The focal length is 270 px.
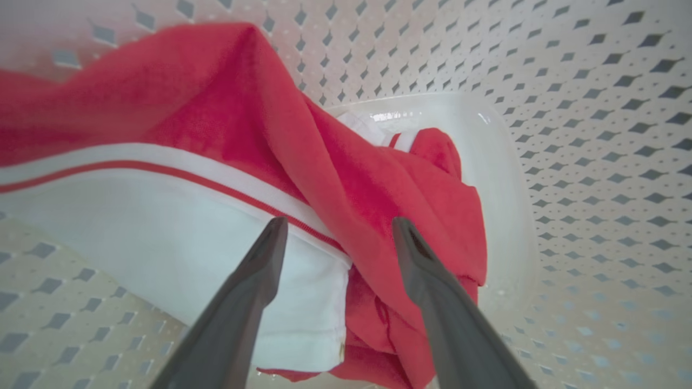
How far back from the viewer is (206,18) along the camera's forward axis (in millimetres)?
111

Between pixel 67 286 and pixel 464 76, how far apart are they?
0.256 meters

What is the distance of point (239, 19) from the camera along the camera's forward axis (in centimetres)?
11.6

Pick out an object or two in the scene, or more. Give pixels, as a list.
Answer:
- clothing (352,178)

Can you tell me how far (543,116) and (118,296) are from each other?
27.2 centimetres

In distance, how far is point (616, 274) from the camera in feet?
0.491

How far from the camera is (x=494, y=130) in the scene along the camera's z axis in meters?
0.208

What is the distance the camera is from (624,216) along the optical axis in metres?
0.144

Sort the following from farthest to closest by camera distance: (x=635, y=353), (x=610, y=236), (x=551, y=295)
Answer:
(x=551, y=295) → (x=610, y=236) → (x=635, y=353)

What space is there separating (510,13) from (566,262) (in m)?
0.165

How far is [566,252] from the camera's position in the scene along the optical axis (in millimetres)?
179

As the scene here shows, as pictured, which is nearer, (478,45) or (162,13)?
(162,13)

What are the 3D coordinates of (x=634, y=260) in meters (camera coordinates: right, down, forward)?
(0.164, 0.031, 0.142)

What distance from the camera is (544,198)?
0.189 metres

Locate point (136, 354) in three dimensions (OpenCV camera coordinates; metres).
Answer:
(-0.110, 0.078, 0.132)

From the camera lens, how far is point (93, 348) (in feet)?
0.366

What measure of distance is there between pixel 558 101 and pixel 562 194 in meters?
0.062

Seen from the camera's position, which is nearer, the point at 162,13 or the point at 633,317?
the point at 162,13
